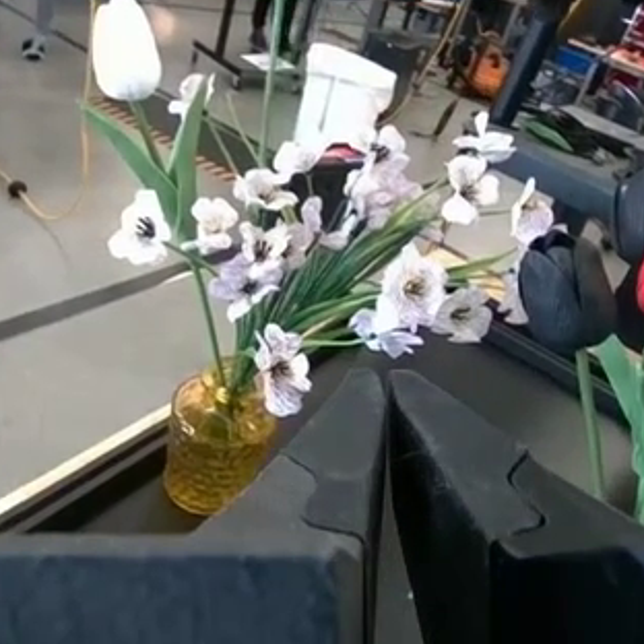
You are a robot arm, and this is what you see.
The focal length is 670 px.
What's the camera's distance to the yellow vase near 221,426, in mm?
Depth: 436 mm.
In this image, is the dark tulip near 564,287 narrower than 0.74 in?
No
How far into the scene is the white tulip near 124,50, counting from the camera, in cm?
31.5 cm from the camera.
